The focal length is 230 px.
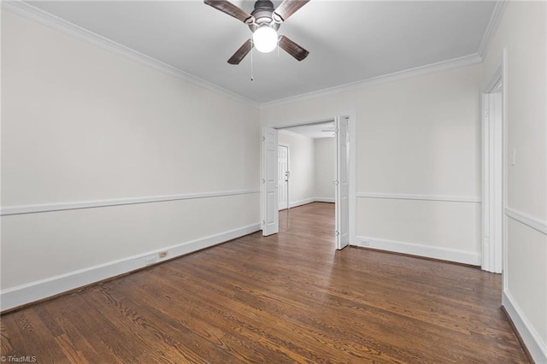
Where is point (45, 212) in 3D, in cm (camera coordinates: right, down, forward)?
(-217, 29, 221)

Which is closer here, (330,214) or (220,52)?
(220,52)

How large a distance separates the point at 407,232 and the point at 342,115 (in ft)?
6.77

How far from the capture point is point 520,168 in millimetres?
1655

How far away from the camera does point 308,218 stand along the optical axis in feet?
20.4

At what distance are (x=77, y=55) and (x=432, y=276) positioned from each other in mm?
4523

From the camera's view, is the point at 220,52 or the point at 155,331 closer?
the point at 155,331

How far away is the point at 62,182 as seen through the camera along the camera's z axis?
2.30 meters

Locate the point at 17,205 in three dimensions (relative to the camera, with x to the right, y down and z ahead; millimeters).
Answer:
(-2269, 208, 2049)

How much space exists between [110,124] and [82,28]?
95cm

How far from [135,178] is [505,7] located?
13.2 ft

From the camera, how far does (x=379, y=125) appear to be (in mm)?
3564

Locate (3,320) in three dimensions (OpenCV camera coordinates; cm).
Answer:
(-218, 112, 187)

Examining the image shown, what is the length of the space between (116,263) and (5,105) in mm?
1811

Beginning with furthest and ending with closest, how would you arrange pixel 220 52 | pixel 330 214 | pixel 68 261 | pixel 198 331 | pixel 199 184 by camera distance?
pixel 330 214, pixel 199 184, pixel 220 52, pixel 68 261, pixel 198 331

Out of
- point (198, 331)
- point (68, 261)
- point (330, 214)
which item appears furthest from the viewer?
point (330, 214)

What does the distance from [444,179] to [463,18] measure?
6.01ft

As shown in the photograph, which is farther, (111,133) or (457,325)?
(111,133)

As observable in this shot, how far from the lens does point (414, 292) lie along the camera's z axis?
2.29 metres

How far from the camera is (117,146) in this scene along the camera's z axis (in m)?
2.70

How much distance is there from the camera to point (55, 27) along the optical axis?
7.30 ft

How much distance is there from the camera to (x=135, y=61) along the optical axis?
284 cm

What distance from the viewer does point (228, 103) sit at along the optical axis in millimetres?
4172
